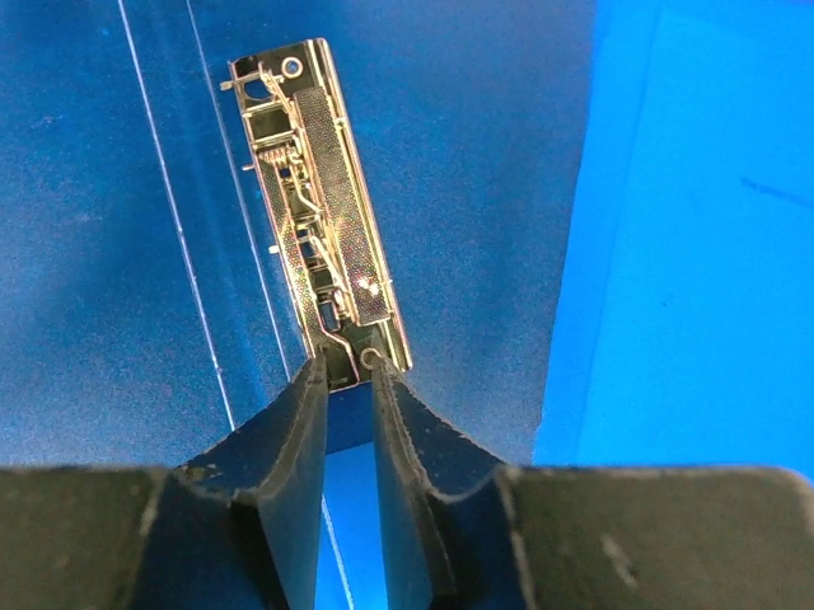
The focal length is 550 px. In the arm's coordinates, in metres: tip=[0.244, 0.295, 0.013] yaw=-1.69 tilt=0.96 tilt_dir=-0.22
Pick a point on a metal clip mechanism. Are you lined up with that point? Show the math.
Metal clip mechanism: at (284, 83)
Where the gripper would land if lowered straight down: (349, 370)
Offset right in the picture ≈ -0.019 m
Offset up in the picture ≈ 0.079 m
Picture right, in the arm's axes = (cos(yaw), sin(yaw)) = (cos(-1.69), sin(-1.69)) = (-0.119, -0.993)
Picture up, in the arm's axes = (-sin(yaw), cos(yaw)) = (0.993, -0.119)
Move = offset right × picture right + offset up × picture up = -0.019 × (-0.119, -0.993) + 0.079 × (0.993, -0.119) = (0.081, 0.009) m
Target = tip + move = (0.244, 0.295) + (0.081, 0.009) = (0.325, 0.304) m
Distance to move = √(0.081² + 0.009²) = 0.081 m
Lined up (within 0.02 m)? 0.081 ≥ 0.02, so no
